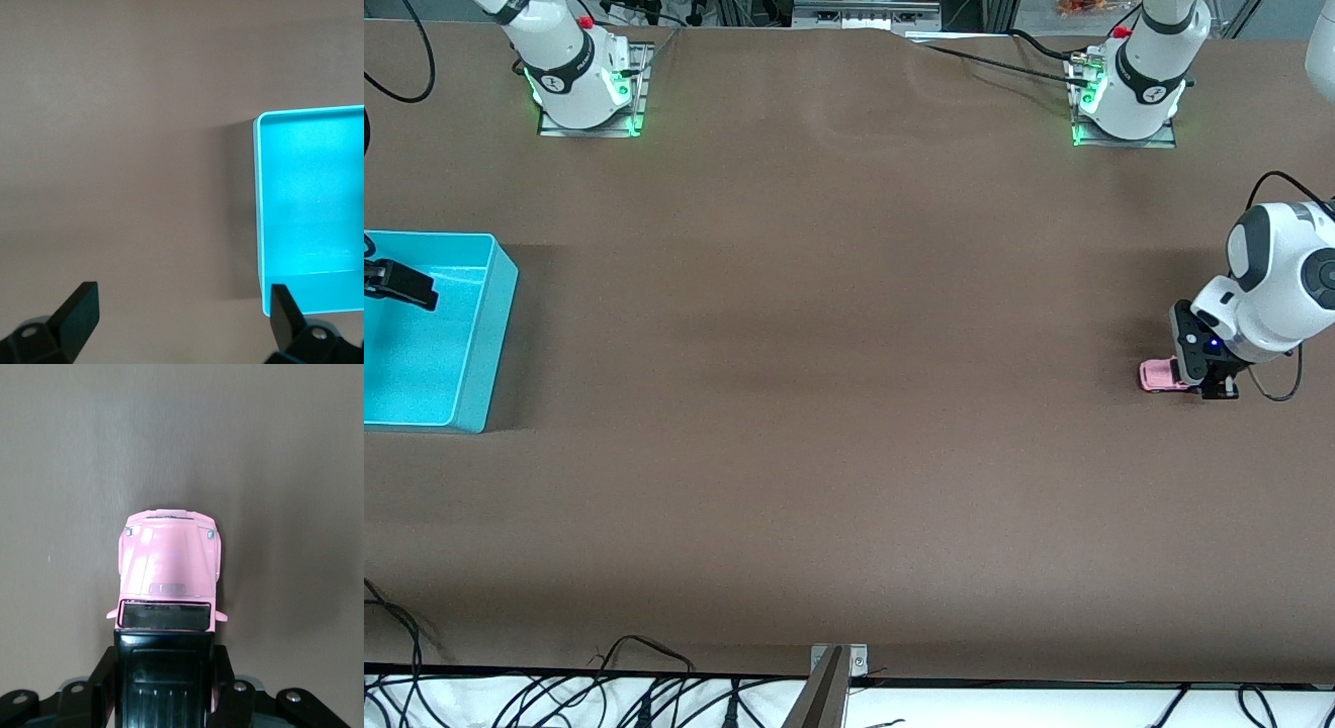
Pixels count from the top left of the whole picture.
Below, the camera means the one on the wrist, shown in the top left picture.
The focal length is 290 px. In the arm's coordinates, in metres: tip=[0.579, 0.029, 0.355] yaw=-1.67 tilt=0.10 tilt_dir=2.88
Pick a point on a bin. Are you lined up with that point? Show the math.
Bin: at (341, 213)
Spot straight below the gripper: (201, 174)
Error right in the image ≈ 0.254 m
Error up in the image ≈ -0.076 m
Image right, in the arm's axes = (cos(yaw), sin(yaw)) = (cos(-1.67), sin(-1.67)) = (-0.099, -0.995)
Image up, in the arm's axes = (-sin(yaw), cos(yaw)) = (0.995, -0.099)
Move = error right × image right + error up × image up = 0.254 × (-0.099, -0.995) + (-0.076) × (0.995, -0.099) = (-0.101, -0.245) m
Goal = tip + move = (0.579, 0.029) + (-0.101, -0.245) = (0.478, -0.216) m
Distance to move = √((-0.101)² + (-0.245)²) = 0.265 m
Lined up (within 0.02 m)? 0.265 ≥ 0.02, so no
